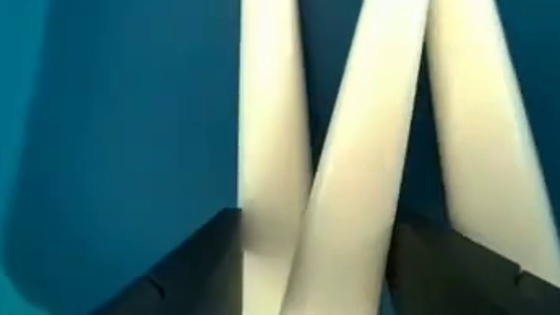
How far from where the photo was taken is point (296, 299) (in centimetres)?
10.1

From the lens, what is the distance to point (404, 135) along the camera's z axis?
0.331 ft

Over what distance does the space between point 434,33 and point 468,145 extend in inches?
0.89

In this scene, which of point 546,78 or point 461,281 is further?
point 546,78

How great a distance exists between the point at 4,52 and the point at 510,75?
0.113 metres

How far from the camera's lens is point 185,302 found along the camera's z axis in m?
0.067

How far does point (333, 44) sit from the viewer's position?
11.3cm

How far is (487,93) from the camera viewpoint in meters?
0.101

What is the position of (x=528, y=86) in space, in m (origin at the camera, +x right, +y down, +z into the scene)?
(0.051, -0.015, 0.108)

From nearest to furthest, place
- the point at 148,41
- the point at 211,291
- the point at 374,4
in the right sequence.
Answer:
the point at 211,291 → the point at 374,4 → the point at 148,41

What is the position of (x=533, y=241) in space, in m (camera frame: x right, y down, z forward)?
(0.048, 0.016, 0.102)

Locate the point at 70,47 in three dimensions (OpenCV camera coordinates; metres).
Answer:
(-0.052, -0.027, 0.128)

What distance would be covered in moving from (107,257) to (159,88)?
0.051 metres

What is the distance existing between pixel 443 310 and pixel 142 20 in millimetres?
90

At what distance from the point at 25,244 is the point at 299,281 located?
0.090m

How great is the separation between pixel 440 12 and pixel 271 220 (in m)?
0.053

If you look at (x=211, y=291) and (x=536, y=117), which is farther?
(x=536, y=117)

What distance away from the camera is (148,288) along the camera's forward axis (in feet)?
0.232

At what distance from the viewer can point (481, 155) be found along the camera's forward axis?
0.336 feet

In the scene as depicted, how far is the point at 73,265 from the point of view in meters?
0.148

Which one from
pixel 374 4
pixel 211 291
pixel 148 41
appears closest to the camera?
pixel 211 291

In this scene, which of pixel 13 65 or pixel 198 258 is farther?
pixel 13 65

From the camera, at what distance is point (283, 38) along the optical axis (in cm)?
10.7
